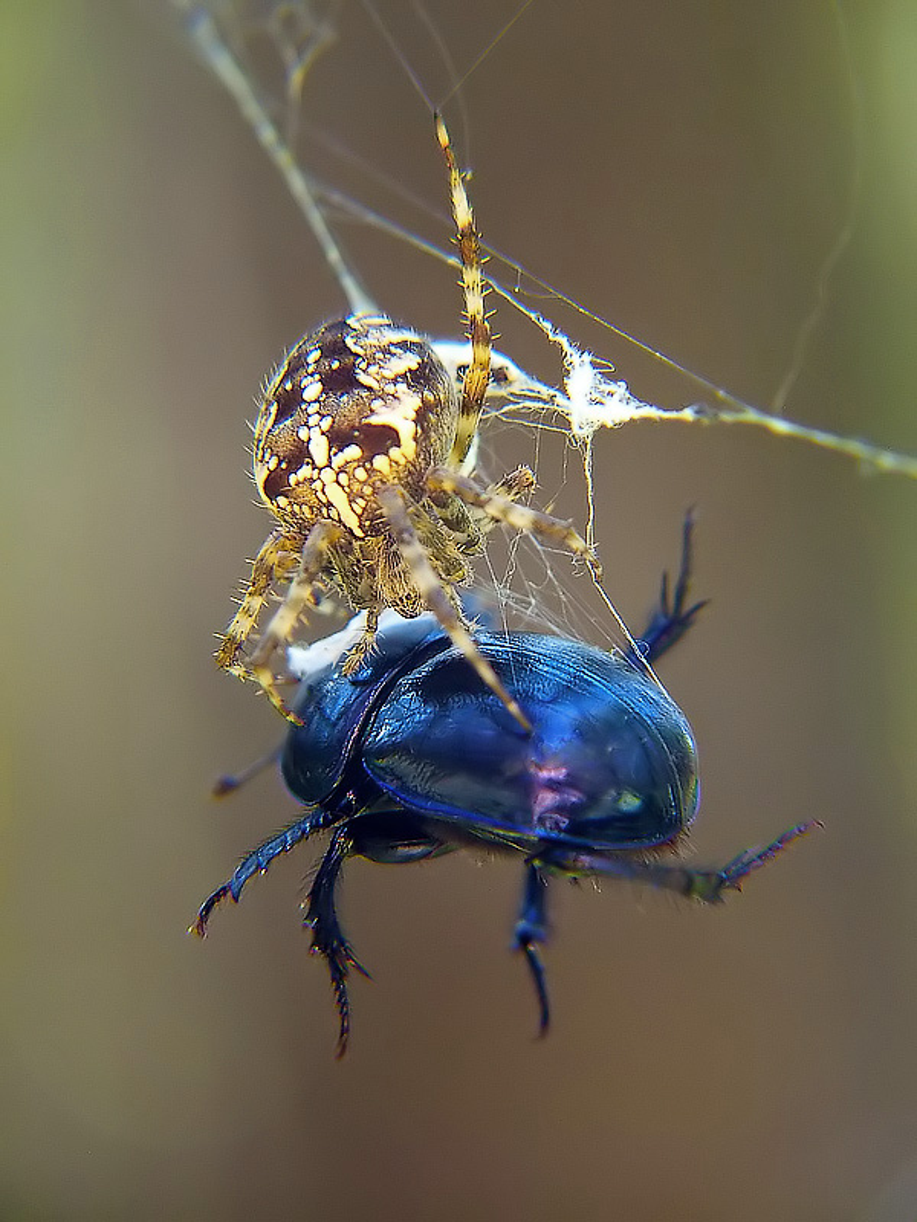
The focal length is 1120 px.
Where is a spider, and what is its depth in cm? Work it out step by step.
Position in the image: (381, 477)
Edges: (294, 720), (440, 119)
Size in the image = √((440 − 294)² + (720 − 119)²) = 618 px
Physical size ≈ 2.6 cm
Distance from the camera = focal length × physical size / size in the image = 1120 × 2.6 / 618 = 4.7 cm
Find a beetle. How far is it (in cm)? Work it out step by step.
Position in the image: (494, 772)
Edges: (223, 785), (810, 827)
Size in the image = √((810 − 223)² + (827 − 785)²) = 589 px
Physical size ≈ 2.1 cm
Distance from the camera = focal length × physical size / size in the image = 1120 × 2.1 / 589 = 4.0 cm
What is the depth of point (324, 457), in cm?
4.6
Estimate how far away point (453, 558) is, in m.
0.048
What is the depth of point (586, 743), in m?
0.038
